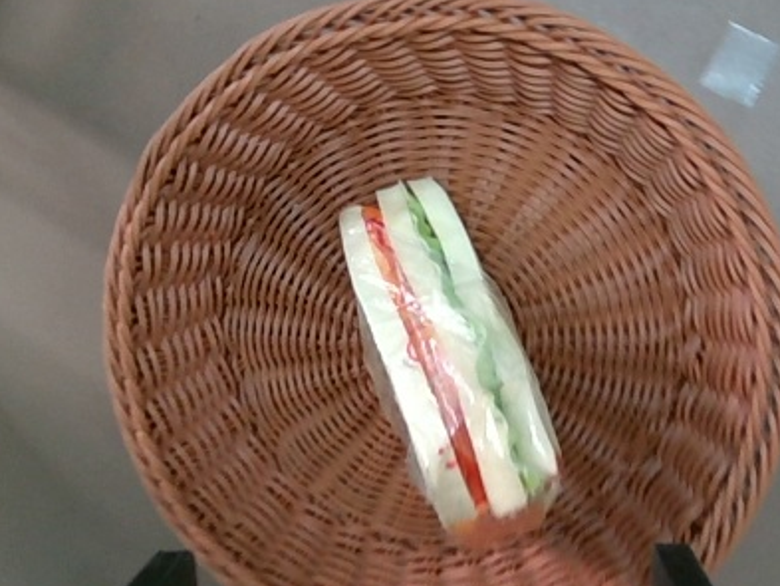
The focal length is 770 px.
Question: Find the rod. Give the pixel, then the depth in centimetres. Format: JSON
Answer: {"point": null, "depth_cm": null}

Question: Determine whether the basket at <233, 384> is positioned to the right of the gripper in the frame. Format: JSON
Answer: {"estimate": false}

Question: How far must the jaws travel forward to reach the level of the sandwich at <441, 364>, in centimetres? Format: JSON
Answer: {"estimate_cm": 11.7}

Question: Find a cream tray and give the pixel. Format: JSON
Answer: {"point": null}

